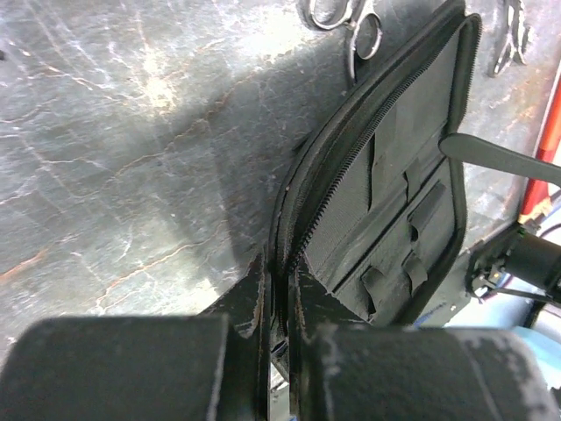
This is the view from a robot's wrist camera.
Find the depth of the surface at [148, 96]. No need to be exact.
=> 14 centimeters
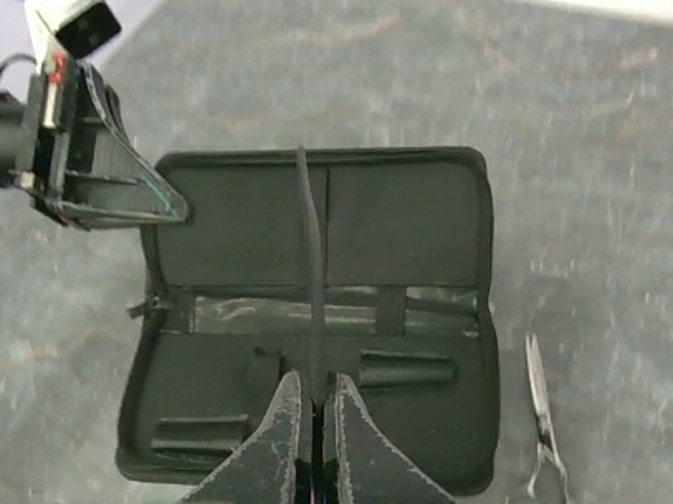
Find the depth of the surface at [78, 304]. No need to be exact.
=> 63 centimeters
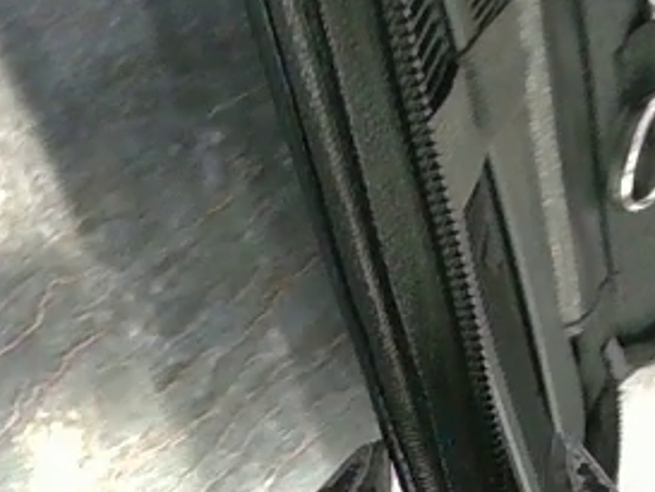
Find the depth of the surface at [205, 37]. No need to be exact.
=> 17 centimeters
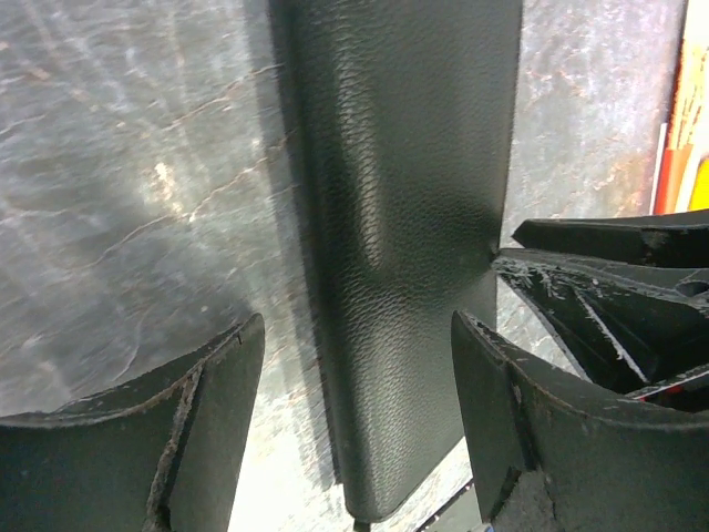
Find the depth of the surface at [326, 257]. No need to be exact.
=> 15 centimeters
